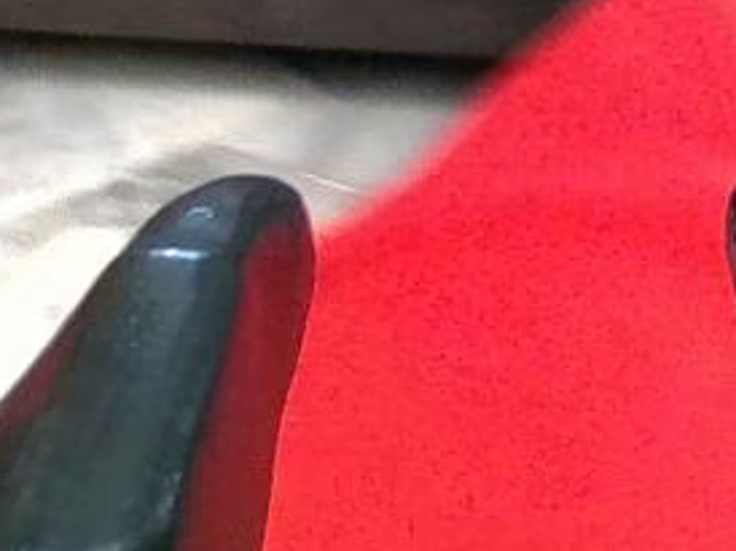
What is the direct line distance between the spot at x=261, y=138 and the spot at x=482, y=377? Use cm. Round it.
81 centimeters

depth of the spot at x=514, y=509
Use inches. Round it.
11 inches

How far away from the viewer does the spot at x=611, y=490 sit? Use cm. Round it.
25 centimeters

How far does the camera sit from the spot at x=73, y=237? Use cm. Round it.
98 centimeters

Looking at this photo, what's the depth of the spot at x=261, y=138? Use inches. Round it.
43 inches

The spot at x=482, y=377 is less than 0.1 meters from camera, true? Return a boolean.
false

